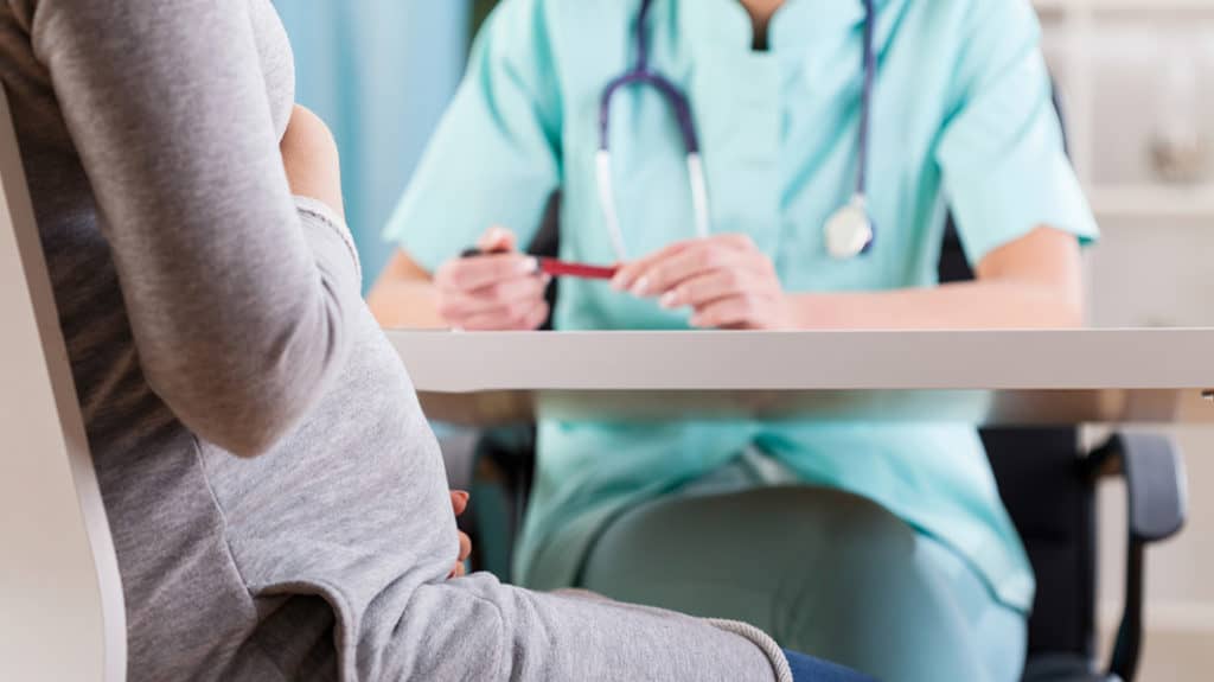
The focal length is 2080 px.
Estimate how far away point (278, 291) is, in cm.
114.2
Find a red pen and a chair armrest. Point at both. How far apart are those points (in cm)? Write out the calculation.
Red pen: pixel (561, 267), depth ≈ 174.9 cm
Chair armrest: pixel (1145, 521), depth ≈ 183.8 cm
Offset in the image plane ≈ 55.9 cm
Depth offset = 183.8 - 174.9 = 8.9 cm
Total distance = √(offset in the image plane² + depth offset²) = √(55.9² + 8.9²) = 56.6 cm
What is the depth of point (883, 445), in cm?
193.8
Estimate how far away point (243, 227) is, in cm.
113.1
